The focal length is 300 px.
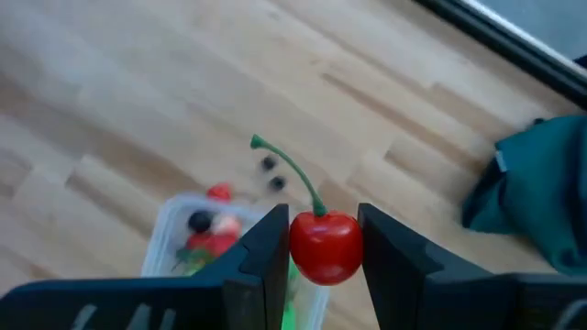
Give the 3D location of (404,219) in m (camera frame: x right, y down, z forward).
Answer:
(0.125, 0.062, 0.347)

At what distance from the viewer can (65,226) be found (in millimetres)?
328

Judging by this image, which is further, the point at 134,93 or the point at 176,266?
the point at 134,93

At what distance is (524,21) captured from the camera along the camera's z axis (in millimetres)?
349

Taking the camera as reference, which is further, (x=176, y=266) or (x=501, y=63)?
(x=501, y=63)

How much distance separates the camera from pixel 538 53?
13.30 inches

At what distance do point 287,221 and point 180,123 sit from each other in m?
0.29

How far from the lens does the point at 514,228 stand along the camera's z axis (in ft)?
1.06

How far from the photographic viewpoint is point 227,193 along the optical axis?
1.103ft

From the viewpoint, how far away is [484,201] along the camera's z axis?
317 millimetres

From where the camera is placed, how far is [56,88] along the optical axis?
1.094ft

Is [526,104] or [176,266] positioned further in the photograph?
[526,104]

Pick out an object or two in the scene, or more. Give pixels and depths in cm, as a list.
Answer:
- glossy red cherry (325, 247): 9.2 cm

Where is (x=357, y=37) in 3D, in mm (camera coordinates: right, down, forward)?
(72, -154, 352)

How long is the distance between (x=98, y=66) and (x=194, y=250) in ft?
0.78

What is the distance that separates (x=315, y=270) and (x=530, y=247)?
1.257ft

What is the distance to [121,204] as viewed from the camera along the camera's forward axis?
13.04 inches

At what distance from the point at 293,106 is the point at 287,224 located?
27.0 cm
